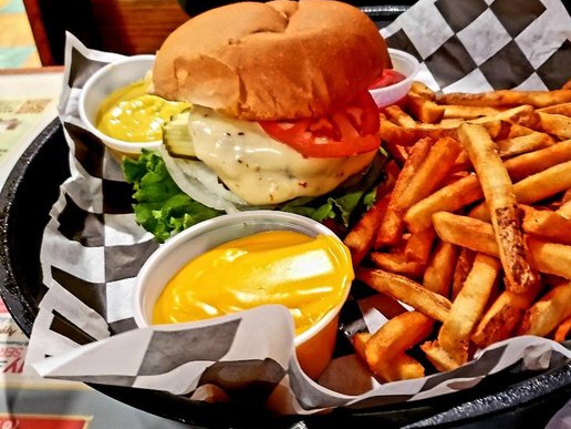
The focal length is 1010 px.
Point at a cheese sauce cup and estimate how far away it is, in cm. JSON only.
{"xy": [250, 277], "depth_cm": 37.1}
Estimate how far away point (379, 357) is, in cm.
35.1
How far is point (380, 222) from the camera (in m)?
0.399
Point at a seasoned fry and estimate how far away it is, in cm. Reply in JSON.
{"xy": [475, 192], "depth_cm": 38.2}
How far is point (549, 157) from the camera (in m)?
0.385
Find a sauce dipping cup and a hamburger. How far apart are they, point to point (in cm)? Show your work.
Sauce dipping cup: pixel (225, 233), depth ≈ 39.7 cm
Hamburger: pixel (271, 101), depth ≈ 39.3 cm
Difference in the image plane ≈ 5.5 cm
Depth difference = 39.7 - 39.3 = 0.4 cm
Total distance = √(difference in the image plane² + depth difference²) = √(5.5² + 0.4²) = 5.5 cm
